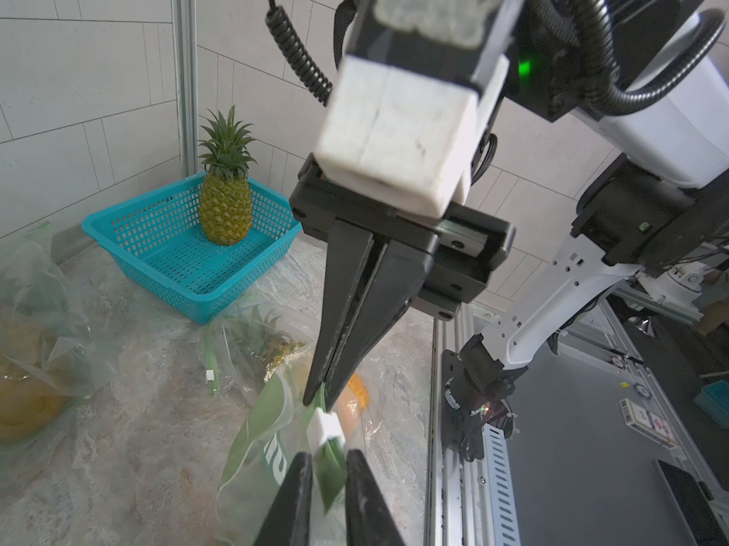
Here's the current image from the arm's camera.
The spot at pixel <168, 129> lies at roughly sixty-four centimetres from the camera.
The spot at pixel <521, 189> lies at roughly sixty-nine centimetres from the camera.
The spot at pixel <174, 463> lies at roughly thirty-five centimetres from the camera.
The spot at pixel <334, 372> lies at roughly fourteen centimetres from the camera.
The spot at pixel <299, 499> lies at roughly seven centimetres from the camera.
